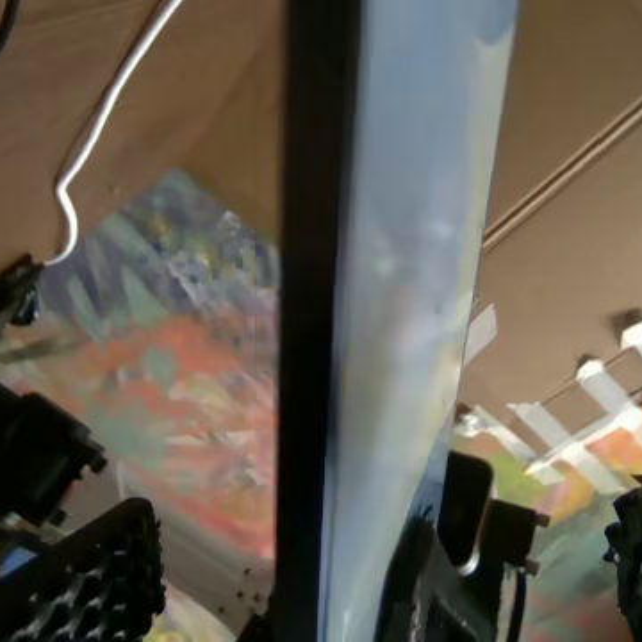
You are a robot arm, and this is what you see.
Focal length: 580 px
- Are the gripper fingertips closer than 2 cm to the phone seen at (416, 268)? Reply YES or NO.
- NO
